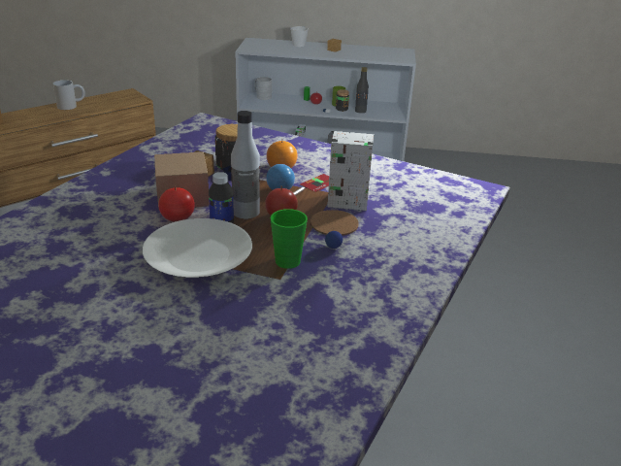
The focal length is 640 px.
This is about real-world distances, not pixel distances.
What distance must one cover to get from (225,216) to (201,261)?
0.458ft

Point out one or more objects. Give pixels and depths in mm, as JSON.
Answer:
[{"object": "box", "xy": [349, 170], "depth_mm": 1407}, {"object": "bottle", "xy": [245, 170], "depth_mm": 1343}, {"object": "plate", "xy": [197, 248], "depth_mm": 1290}, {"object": "card", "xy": [316, 183], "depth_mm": 1561}]

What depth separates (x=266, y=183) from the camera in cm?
155.2

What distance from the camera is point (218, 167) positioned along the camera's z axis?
1602 mm

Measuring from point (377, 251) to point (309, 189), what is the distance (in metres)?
0.30

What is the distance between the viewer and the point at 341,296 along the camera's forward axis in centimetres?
117.9

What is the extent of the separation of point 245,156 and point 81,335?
487mm

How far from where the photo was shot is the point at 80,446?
872 mm

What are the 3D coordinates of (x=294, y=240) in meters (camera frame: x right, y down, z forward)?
(-0.030, 0.014, 1.208)

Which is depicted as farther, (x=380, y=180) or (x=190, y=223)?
(x=380, y=180)

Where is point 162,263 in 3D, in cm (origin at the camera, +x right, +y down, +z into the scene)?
(-28.3, 5.8, 122.9)

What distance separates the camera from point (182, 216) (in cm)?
135.4

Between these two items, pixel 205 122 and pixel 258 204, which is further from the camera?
pixel 205 122

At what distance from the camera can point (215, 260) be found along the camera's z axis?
4.116 feet

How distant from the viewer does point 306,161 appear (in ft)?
5.46

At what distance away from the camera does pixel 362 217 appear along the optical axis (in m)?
1.43

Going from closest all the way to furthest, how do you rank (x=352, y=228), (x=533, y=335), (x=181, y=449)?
(x=181, y=449)
(x=352, y=228)
(x=533, y=335)

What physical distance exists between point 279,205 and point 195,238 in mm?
190
